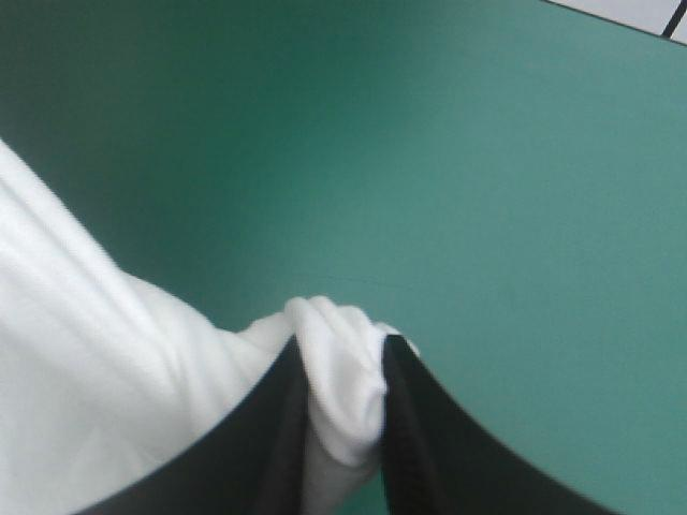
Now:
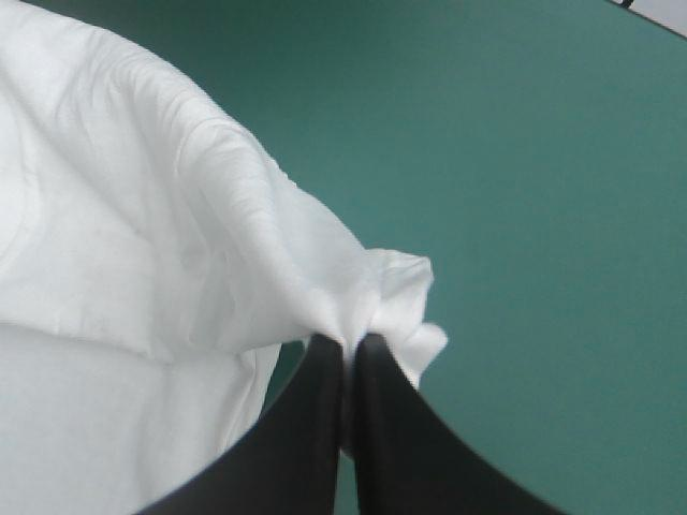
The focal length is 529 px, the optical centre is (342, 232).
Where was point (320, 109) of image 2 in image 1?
[336, 156]
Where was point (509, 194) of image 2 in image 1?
[550, 229]
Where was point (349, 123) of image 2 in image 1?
[367, 167]
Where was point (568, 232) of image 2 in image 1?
[623, 266]
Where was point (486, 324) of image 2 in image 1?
[538, 377]
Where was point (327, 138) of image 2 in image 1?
[345, 185]
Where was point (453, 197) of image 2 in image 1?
[486, 236]
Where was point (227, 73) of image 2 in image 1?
[239, 129]
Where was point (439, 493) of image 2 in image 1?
on the gripper
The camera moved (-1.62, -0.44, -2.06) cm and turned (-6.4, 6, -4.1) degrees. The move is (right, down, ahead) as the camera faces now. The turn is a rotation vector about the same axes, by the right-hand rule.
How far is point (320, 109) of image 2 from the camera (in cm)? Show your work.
Match in image 1: (336, 156)
Lens distortion: small
Without the rotation = (336, 156) rotated by (6.4, -6, 4.1) degrees = (287, 92)
Parallax in x = 287 - 320 = -33 px
Pixels from centre = 287 - 342 = -55 px
Depth = (focal length × move right - pixels from centre × move ahead) / parallax = (529 × (-1.62) - (-55) × (-2.06)) / (-33) = (-856.98 - 113.3) / (-33) = -970.28 / (-33) = 29.4 cm
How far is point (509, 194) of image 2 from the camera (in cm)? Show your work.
Match in image 1: (550, 229)
Lens distortion: small
Without the rotation = (550, 229) rotated by (6.4, -6, 4.1) degrees = (491, 183)
Parallax in x = 491 - 509 = -18 px
Pixels from centre = 491 - 342 = 149 px
Depth = (focal length × move right - pixels from centre × move ahead) / parallax = (529 × (-1.62) - 149 × (-2.06)) / (-18) = (-856.98 - (-306.94)) / (-18) = -550.04 / (-18) = 30.6 cm
